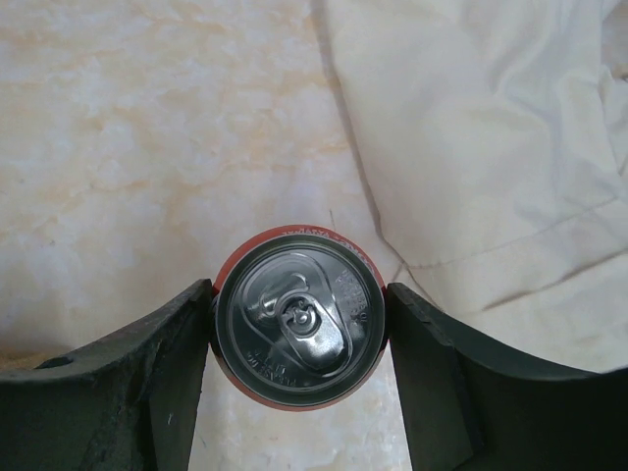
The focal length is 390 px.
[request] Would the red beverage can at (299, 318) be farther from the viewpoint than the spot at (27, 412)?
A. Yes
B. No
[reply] A
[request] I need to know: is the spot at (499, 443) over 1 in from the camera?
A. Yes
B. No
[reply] A
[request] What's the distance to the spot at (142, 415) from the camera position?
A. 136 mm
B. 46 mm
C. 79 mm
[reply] C
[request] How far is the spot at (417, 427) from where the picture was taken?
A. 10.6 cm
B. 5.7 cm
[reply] A
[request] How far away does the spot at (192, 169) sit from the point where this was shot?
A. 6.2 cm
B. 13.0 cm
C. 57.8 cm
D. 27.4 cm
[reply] D
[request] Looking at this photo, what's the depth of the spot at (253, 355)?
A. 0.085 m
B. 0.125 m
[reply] B
